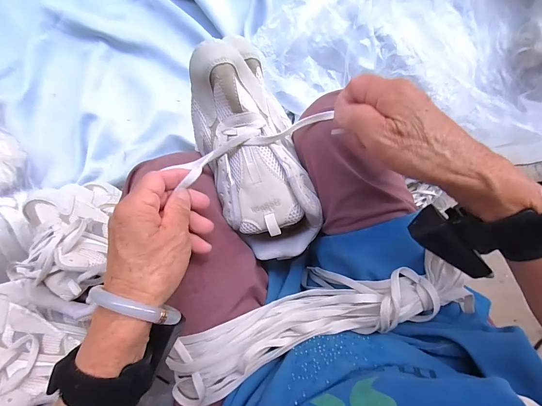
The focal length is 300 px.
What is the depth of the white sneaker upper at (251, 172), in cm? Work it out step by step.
Edges: (206, 40), (292, 257)
Real size ≈ 24.7 cm
Size in pixels = √((292 − 206)² + (257 − 40)²) = 233 px
Distance = focal length × real size ÷ size in pixels = 300 × 24.7 ÷ 233 = 31.8 cm
